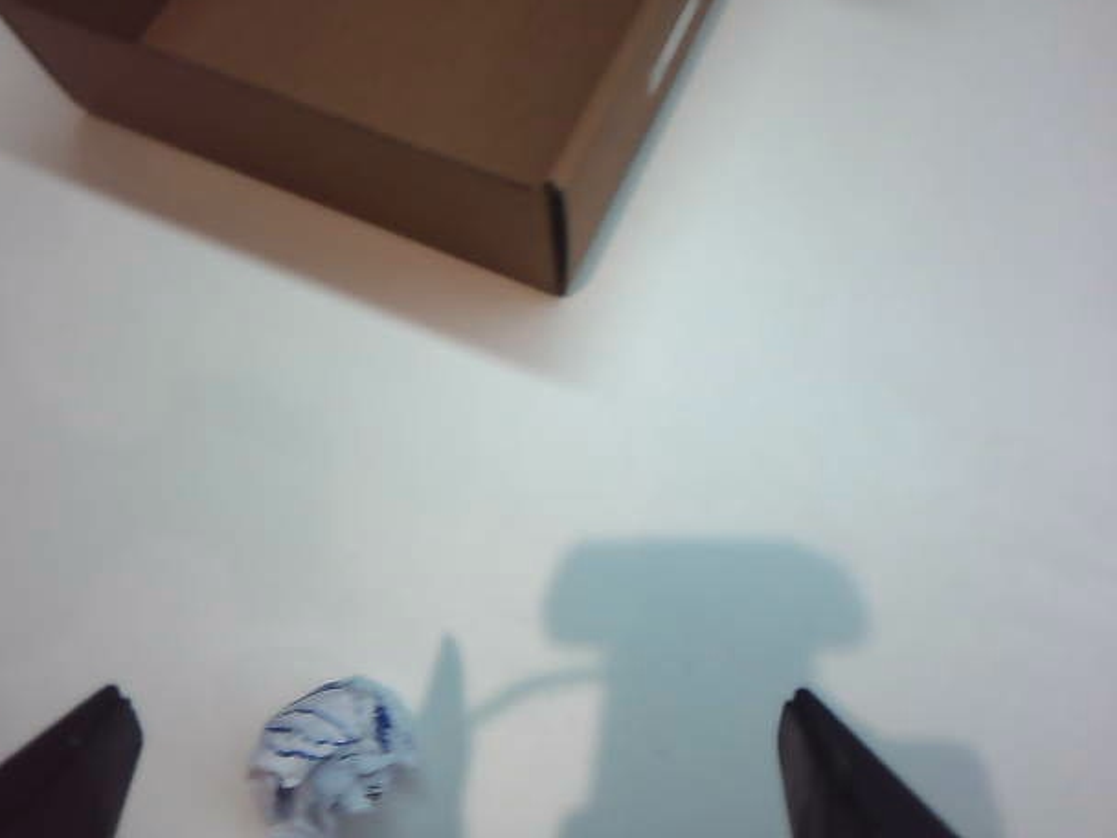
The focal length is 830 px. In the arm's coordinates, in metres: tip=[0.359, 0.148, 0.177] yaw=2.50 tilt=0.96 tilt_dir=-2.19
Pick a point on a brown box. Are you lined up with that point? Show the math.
Brown box: pixel (462, 101)
Spot straight below the gripper: (526, 743)
Offset right in the picture ~ -0.029 m
Offset up in the picture ~ 0.216 m
Picture right, in the arm's axes = (cos(yaw), sin(yaw)) = (cos(2.50), sin(2.50)) = (-0.801, 0.598)
Picture up, in the arm's axes = (-sin(yaw), cos(yaw)) = (-0.598, -0.801)
Move = offset right * picture right + offset up * picture up = -0.029 * (-0.801, 0.598) + 0.216 * (-0.598, -0.801) = (-0.106, -0.190) m
Goal = tip + move = (0.359, 0.148) + (-0.106, -0.190) = (0.253, -0.042) m
Length of the move = sqrt((-0.106)**2 + (-0.190)**2) = 0.218 m
Lined up (within 0.02 m)? 0.218 >= 0.02, so no
